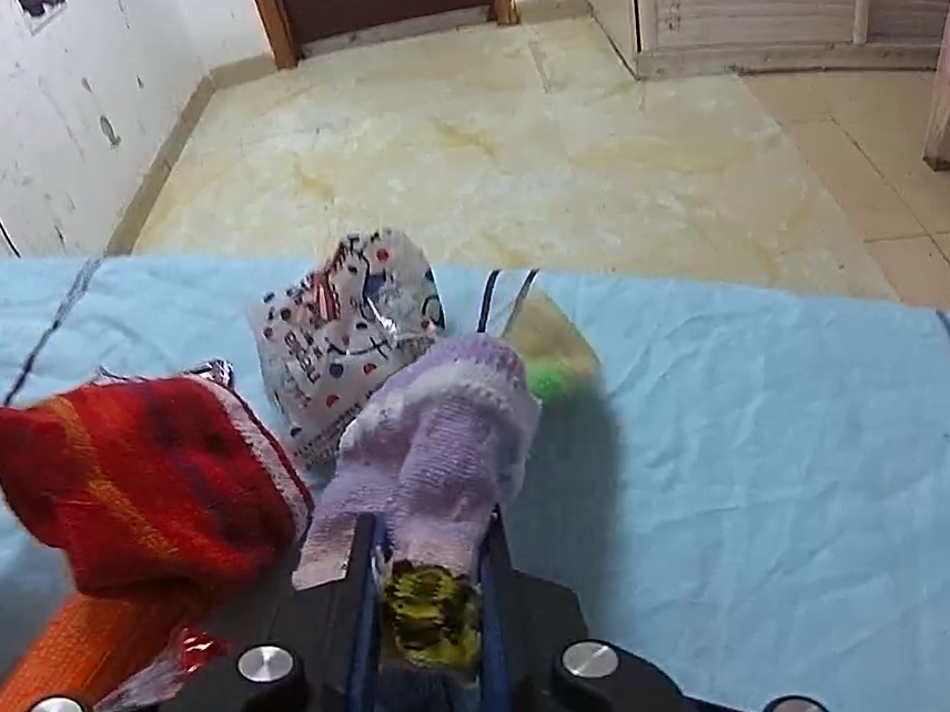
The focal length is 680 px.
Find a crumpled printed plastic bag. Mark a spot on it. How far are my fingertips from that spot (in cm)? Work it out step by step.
Where the fingertips would meet: at (430, 554), depth ≈ 12.9 cm
Crumpled printed plastic bag: at (342, 332), depth ≈ 19.7 cm
Ahead = object depth - fingertip depth = 19.7 - 12.9 = 6.8 cm
Right of the fingertips ≈ -2.5 cm
Down from the fingertips ≈ -4.7 cm
Distance = sqrt(ahead^2 + right^2 + down^2) = sqrt(6.8^2 + (-2.5)^2 + (-4.7)^2) = 8.6 cm
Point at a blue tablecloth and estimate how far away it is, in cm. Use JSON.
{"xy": [808, 476], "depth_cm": 16.7}
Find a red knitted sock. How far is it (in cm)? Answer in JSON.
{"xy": [143, 485], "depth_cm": 15.4}
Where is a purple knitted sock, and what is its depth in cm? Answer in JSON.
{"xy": [438, 464], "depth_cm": 11.1}
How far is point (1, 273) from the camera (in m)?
0.333
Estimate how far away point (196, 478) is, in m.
0.164
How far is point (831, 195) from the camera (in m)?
1.332
